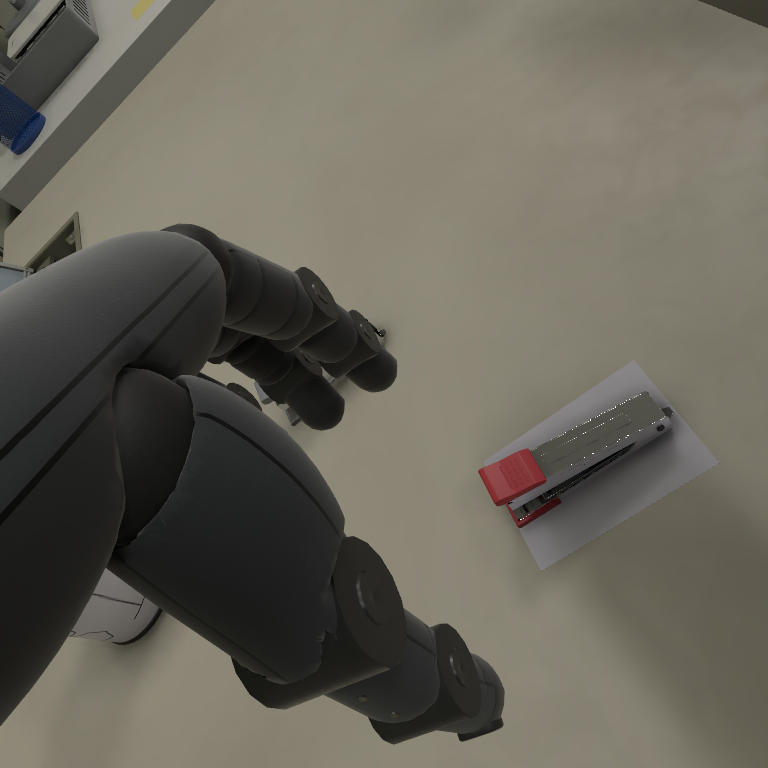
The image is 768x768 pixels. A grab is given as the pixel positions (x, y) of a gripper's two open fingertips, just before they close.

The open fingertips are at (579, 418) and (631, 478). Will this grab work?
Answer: Yes

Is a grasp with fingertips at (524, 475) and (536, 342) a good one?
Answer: No

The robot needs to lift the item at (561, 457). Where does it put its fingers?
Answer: [[559, 429], [602, 495]]

